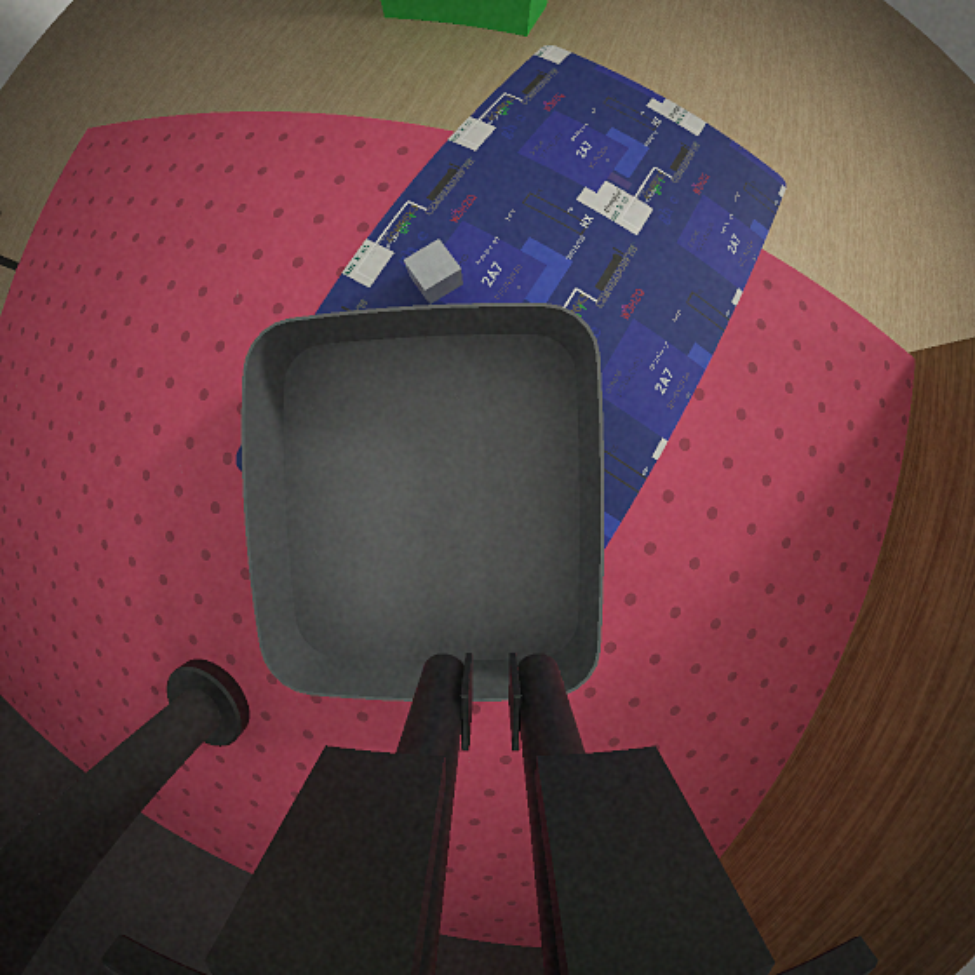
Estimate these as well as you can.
The along-axis distance from the fingertips to the bin at pixel (423, 495) works out to 8.6 inches.
The gripper's remaining advance to be level with the cube at pixel (434, 270) is 7.5 inches.
In the plane normal to the approach direction, the tool must move to align with the bin at pixel (423, 495) by 2.0 inches to the left and 1.5 inches up.
To bring the tool in line with the point at (537, 511), nudge it right.
